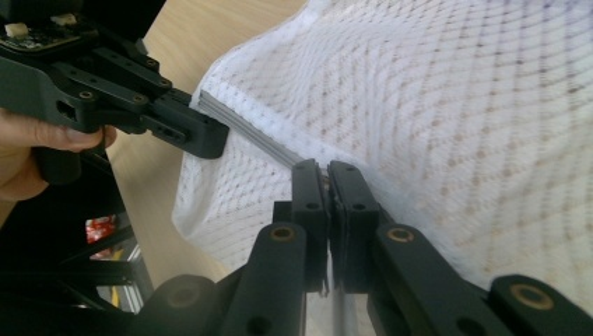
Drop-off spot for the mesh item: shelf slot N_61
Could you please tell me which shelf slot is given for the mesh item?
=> Shelf slot N_61
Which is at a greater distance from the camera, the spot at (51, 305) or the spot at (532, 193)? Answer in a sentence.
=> Of the spot at (51, 305) and the spot at (532, 193), the more remote from the camera is the spot at (51, 305).
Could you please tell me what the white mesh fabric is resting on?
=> The white mesh fabric is on a light wooden surface.
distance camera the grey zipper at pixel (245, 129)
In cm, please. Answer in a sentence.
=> The z-distance from the camera to the grey zipper at pixel (245, 129) is 13.2 centimeters.
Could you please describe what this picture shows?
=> Two black grippers, one of them held by a hand, are at work on a white mesh fabric item with a grey zipper, over a light wooden surface.
